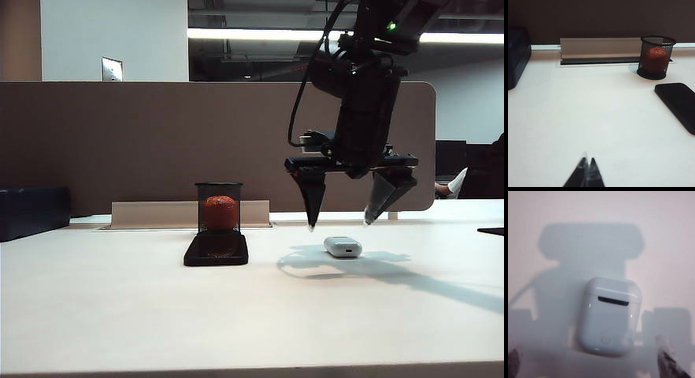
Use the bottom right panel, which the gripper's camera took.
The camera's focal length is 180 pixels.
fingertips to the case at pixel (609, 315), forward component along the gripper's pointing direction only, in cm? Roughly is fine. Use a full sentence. In the pointing direction, the distance still to close between the jaws and the case at pixel (609, 315) is 3 cm.
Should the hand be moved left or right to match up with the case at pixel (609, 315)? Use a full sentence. In this image, the case at pixel (609, 315) sits on the gripper's right.
